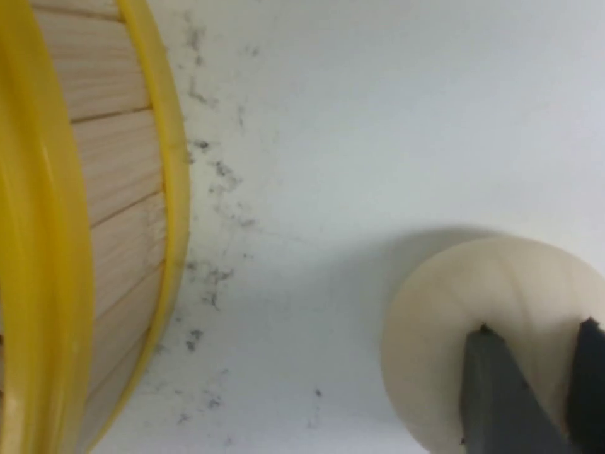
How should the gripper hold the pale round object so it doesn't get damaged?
Close the jaws gently around its sides and avoid squeezing hard, in case it is soft.
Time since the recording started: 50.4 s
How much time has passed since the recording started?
50.4 seconds
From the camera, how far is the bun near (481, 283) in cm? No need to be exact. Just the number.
11
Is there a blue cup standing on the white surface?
No, there is no blue cup on the white surface.
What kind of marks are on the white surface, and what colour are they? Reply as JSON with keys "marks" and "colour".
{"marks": "scuffs and smudges", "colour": "dark grey"}
